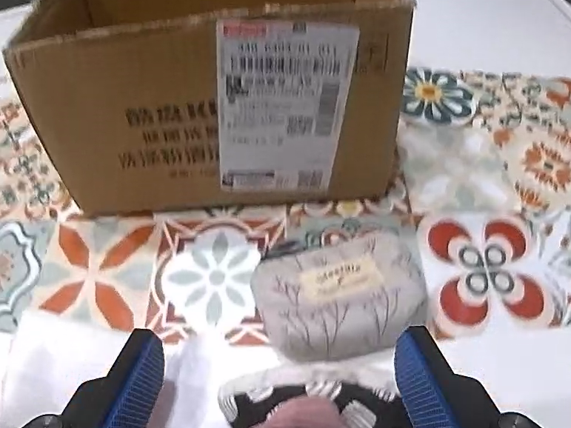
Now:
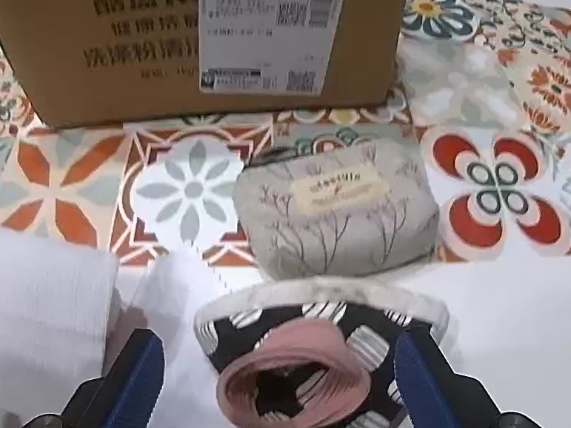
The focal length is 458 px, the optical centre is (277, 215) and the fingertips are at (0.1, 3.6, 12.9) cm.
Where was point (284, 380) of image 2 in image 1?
out of view
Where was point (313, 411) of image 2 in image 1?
out of view
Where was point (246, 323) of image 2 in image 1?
[260, 398]
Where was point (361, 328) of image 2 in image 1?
[353, 402]
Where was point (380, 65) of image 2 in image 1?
[379, 164]
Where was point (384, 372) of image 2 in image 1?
out of view
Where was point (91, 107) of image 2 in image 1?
[125, 200]
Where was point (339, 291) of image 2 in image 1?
[335, 373]
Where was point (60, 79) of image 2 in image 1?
[97, 176]
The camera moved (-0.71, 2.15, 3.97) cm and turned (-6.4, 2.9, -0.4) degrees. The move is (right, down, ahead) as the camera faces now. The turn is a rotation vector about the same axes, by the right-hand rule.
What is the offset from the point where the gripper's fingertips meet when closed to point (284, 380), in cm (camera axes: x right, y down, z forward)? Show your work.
Same point in image 1: out of view, so can't triangulate
Estimated depth ~ 16.9 cm
Right of the camera ~ 0.3 cm
Down from the camera ~ 6.4 cm
Offset = (right, down, depth) - fingertips = (0.3, 6.4, 16.9) - (0.1, 3.6, 12.9) = (0.2, 2.8, 4.0) cm
Would the fingertips close on that exact spot? no
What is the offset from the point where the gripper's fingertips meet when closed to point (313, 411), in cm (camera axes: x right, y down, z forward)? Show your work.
Same point in image 1: out of view, so can't triangulate
Estimated depth ~ 15.7 cm
Right of the camera ~ 1.3 cm
Down from the camera ~ 7.2 cm
Offset = (right, down, depth) - fingertips = (1.3, 7.2, 15.7) - (0.1, 3.6, 12.9) = (1.2, 3.6, 2.8) cm
Would the fingertips close on that exact spot? no
